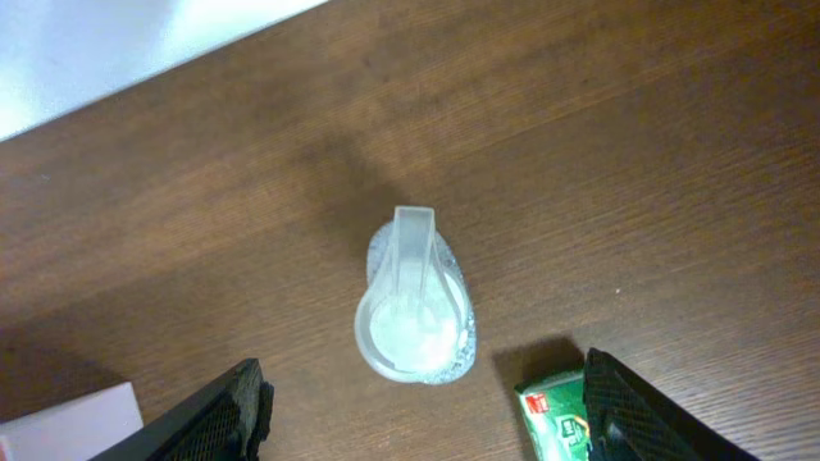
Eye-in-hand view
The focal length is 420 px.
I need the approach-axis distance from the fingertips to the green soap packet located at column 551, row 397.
0.120 m
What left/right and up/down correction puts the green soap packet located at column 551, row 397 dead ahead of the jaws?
right: 0.090 m and down: 0.132 m
